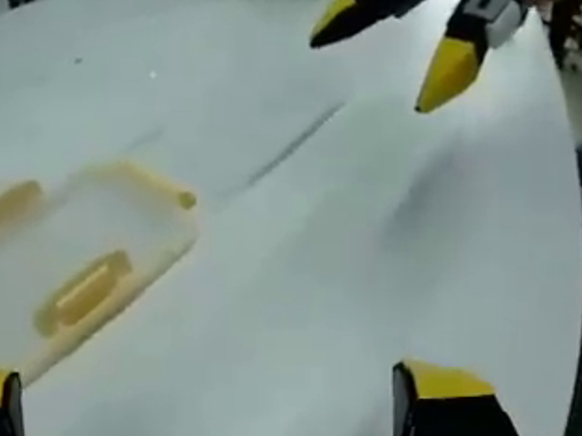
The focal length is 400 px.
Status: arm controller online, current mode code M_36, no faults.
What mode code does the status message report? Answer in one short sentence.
The current mode code is M_36.
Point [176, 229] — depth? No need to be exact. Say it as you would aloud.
Two hundred thirty-six millimetres
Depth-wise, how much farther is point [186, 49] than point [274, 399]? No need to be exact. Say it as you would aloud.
Two hundred ninety-two millimetres
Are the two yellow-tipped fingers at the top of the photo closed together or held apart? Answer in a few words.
held apart
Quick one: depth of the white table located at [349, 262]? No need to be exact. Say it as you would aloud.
Two hundred thirty-three millimetres
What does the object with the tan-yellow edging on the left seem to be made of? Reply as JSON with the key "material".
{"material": "plastic"}
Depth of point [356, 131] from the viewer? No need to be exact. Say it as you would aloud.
Three hundred thirty-eight millimetres
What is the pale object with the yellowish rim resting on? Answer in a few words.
a white tabletop
